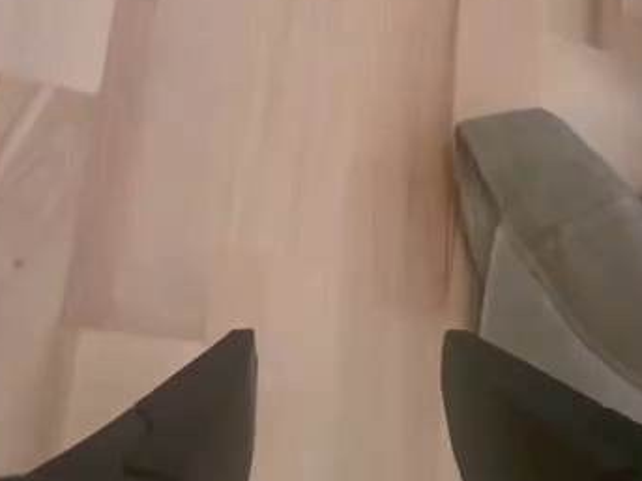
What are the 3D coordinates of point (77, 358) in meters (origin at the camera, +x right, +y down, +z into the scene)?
(-0.077, 0.037, 0.189)

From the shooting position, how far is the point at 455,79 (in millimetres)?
261

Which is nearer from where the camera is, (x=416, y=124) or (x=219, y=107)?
(x=219, y=107)

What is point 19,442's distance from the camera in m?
0.179

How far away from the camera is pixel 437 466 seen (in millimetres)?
226

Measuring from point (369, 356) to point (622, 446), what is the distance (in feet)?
0.527

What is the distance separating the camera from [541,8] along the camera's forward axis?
285mm

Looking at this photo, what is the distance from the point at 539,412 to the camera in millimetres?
74

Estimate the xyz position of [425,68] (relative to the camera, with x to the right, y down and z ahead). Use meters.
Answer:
(0.043, -0.072, 0.256)

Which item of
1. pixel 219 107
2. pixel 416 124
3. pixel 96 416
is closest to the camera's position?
pixel 96 416

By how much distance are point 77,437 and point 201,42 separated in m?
0.142

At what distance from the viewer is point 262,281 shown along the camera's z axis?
0.215 m

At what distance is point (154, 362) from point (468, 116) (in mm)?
161

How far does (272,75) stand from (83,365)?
123mm

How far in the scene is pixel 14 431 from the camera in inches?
7.04

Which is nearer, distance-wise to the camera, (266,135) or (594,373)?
(594,373)

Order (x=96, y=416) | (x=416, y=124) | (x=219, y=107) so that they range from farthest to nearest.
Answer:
(x=416, y=124) → (x=219, y=107) → (x=96, y=416)

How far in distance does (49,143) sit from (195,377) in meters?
0.144

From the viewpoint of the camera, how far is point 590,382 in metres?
0.193

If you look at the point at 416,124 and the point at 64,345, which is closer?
the point at 64,345

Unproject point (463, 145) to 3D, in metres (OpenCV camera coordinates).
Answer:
(0.055, -0.037, 0.238)

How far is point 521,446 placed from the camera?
77 mm

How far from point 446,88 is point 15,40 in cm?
16.5
